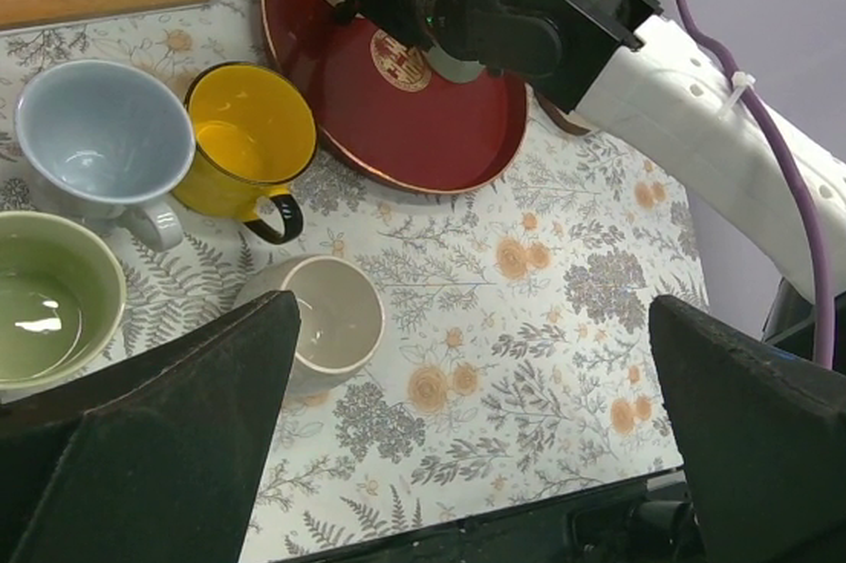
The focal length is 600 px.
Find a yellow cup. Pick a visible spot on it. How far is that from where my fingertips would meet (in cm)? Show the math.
Where the fingertips would meet: pixel (472, 309), depth ≈ 14.9 cm
Yellow cup: pixel (253, 123), depth ≈ 45.4 cm
Ahead = object depth - fingertip depth = 45.4 - 14.9 = 30.5 cm
Right of the fingertips ≈ -16.9 cm
Down from the fingertips ≈ -10.4 cm
Straight-line distance = √(ahead² + right² + down²) = √(30.5² + (-16.9)² + (-10.4)²) = 36.4 cm
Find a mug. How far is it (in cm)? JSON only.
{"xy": [103, 132], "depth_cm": 36.8}
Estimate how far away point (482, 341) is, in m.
0.57
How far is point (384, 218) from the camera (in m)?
0.54
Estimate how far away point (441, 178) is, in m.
0.59
